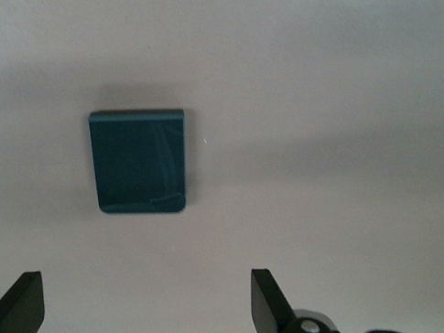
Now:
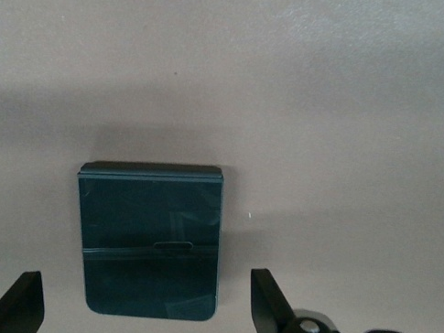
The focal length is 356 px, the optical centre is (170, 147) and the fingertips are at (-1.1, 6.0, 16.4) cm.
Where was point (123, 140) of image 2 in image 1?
[116, 94]
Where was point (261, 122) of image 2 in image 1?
[208, 76]
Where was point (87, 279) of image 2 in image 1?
[99, 192]
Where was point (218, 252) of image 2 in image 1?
[184, 168]
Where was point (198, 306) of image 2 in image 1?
[174, 202]
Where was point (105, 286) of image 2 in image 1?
[112, 194]
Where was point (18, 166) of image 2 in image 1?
[43, 118]
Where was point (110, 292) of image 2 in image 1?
[114, 197]
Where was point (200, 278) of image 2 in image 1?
[174, 183]
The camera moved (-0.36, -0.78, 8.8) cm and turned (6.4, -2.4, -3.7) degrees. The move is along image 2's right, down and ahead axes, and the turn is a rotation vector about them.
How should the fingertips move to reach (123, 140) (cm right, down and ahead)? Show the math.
Match in image 1: (116, 94)
Lens distortion: small, but the point shifts too little to triangulate reliably
Depth ≈ 18.3 cm
Right of the camera = (x − centre x) × depth ÷ focal length = (123 − 170) × 18.3 ÷ 356 = -2.4 cm
Down from the camera = (y − centre y) × depth ÷ focal length = (140 − 147) × 18.3 ÷ 356 = -0.4 cm
From the fingertips = (right, down, depth) − fingertips = (-2.4, -0.4, 18.3) − (-1.1, 6.0, 16.4) = (-1.3, -6.4, 1.9) cm
Between the fingers? no
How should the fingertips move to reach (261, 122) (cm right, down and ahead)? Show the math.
Match in image 1: (208, 76)
Lens distortion: small
Without the rotation = (208, 76) rotated by (-6.4, 2.4, 3.7) degrees = (226, 119)
Shift in x = 226 − 261 = -35 px
Pixels from centre = 226 − 170 = 56 px
Depth = (focal length × move right − pixels from centre × move ahead) ÷ shift = (356 × (-0.36) − 56 × 8.8) ÷ (-35) = (-128.16 − 492.8) ÷ (-35) = -620.96 ÷ (-35) = 17.7 cm
Right of the camera = (x − centre x) × depth ÷ focal length = (261 − 170) × 17.7 ÷ 356 = 4.5 cm
Down from the camera = (y − centre y) × depth ÷ focal length = (122 − 147) × 17.7 ÷ 356 = -1.2 cm
From the fingertips = (right, down, depth) − fingertips = (4.5, -1.2, 17.7) − (-1.1, 6.0, 16.4) = (5.6, -7.2, 1.3) cm
Between the fingers? no
